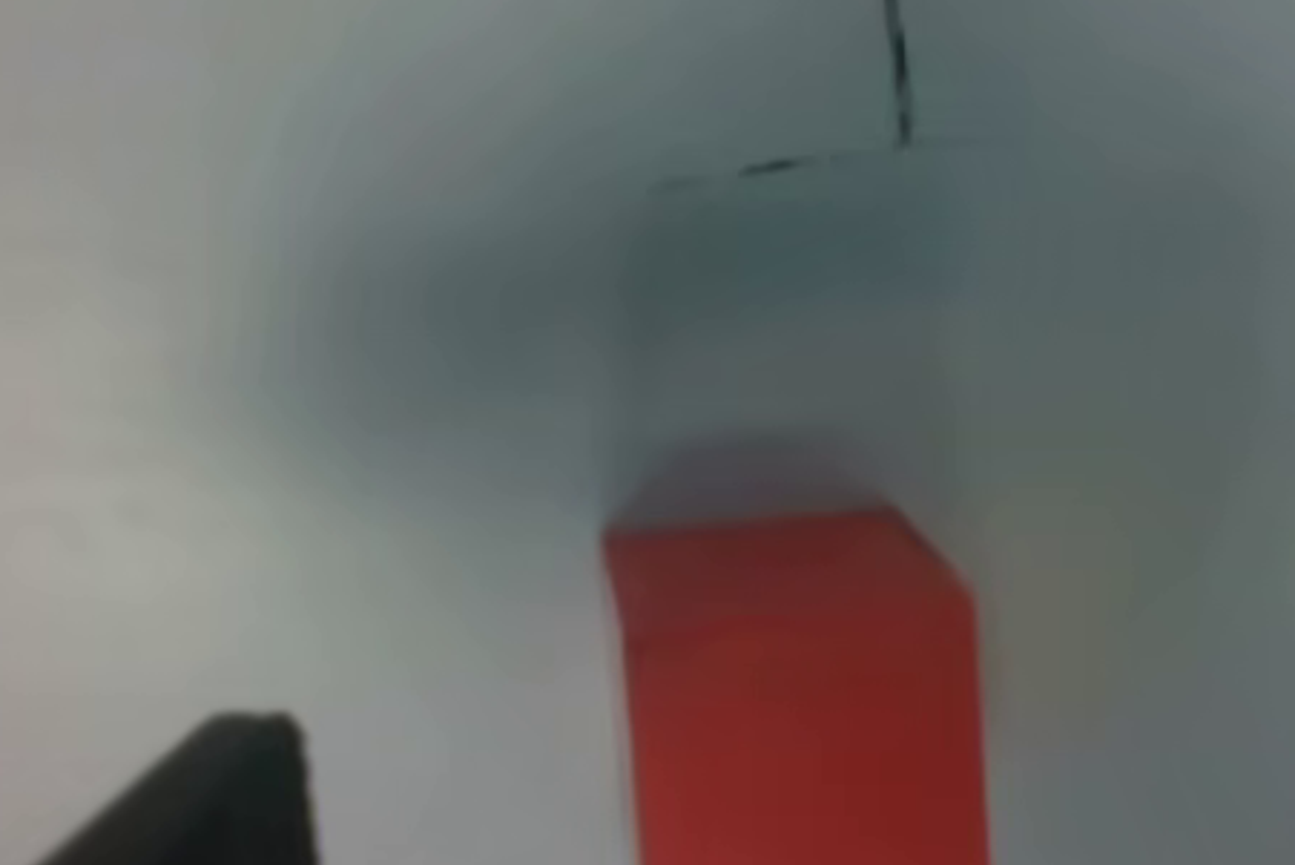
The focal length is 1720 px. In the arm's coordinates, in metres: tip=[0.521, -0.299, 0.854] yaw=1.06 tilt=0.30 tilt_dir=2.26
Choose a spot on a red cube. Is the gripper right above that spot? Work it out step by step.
Red cube: at (805, 725)
Spot straight below the gripper: (674, 488)
Gap right in the image ≈ 0.011 m
Gap up in the image ≈ -0.020 m
Image right, in the arm's axes = (cos(yaw), sin(yaw)) = (cos(1.06), sin(1.06)) = (0.489, 0.872)
Image up, in the arm's axes = (-sin(yaw), cos(yaw)) = (-0.872, 0.489)
Move = gap right × image right + gap up × image up = 0.011 × (0.489, 0.872) + (-0.020) × (-0.872, 0.489) = (0.023, 0.000) m
New position = tip + move = (0.521, -0.299) + (0.023, 0.000) = (0.544, -0.299) m
Distance to move = √(0.023² + 0.000²) = 0.023 m
Lined up (within 0.02 m)? 0.023 ≥ 0.02, so no
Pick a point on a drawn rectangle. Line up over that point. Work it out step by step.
Drawn rectangle: at (894, 125)
Spot straight below the gripper: (674, 488)
Gap right in the image ≈ 0.030 m
Gap up in the image ≈ 0.048 m
Image right, in the arm's axes = (cos(yaw), sin(yaw)) = (cos(1.06), sin(1.06)) = (0.489, 0.872)
Image up, in the arm's axes = (-sin(yaw), cos(yaw)) = (-0.872, 0.489)
Move = gap right × image right + gap up × image up = 0.030 × (0.489, 0.872) + 0.048 × (-0.872, 0.489) = (-0.027, 0.050) m
New position = tip + move = (0.521, -0.299) + (-0.027, 0.050) = (0.494, -0.249) m
Distance to move = √((-0.027)² + 0.050²) = 0.057 m
Lined up before moving (within 0.02 m)? 0.057 ≥ 0.02, so no
